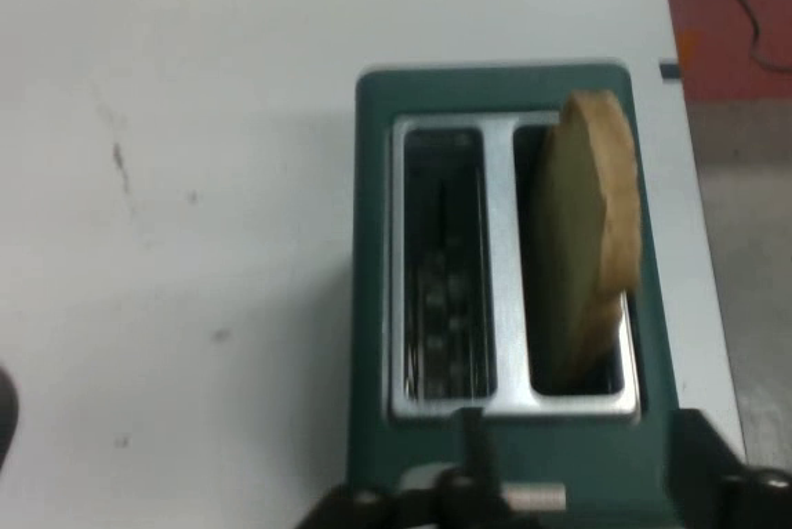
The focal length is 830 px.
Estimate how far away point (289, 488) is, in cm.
47.3
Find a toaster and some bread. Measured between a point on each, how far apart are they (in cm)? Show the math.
Toaster: at (369, 315), depth ≈ 33.1 cm
Bread: at (588, 231), depth ≈ 30.9 cm
Gap in the image plane ≈ 8.9 cm
Depth gap = 33.1 - 30.9 = 2.2 cm
Total distance = √(gap in the image plane² + depth gap²) = √(8.9² + 2.2²) = 9.2 cm
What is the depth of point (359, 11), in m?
0.63
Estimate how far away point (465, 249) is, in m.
0.42
